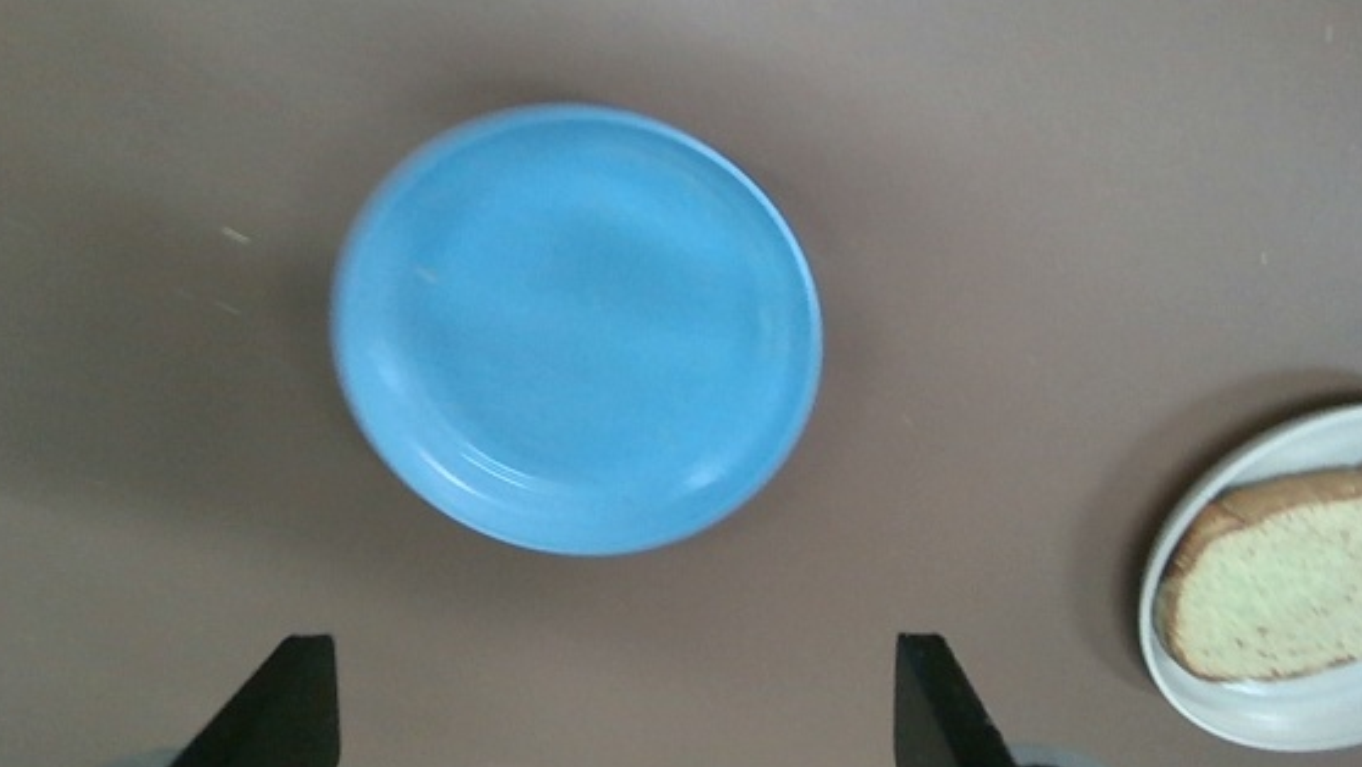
**From this photo, how wide is the blue plate? In meters, please. Digits only.**
0.205

**How far back from the lens is the bread slice? In meters, please. Digits only.**
0.463

**how far away is the blue plate from the camera in this shot
In meters, please. Digits only.**
0.417

